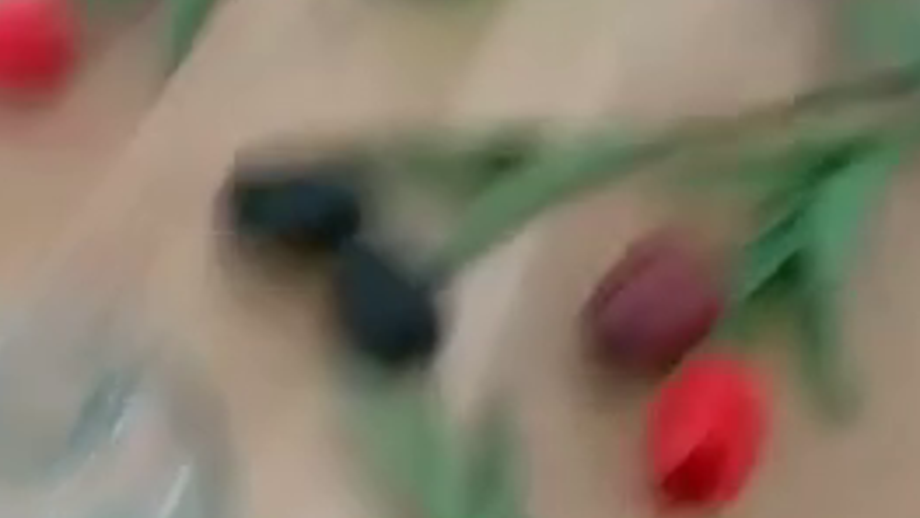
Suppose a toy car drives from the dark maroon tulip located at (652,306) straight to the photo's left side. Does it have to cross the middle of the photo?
Yes
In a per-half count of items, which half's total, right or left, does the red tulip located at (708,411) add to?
Right
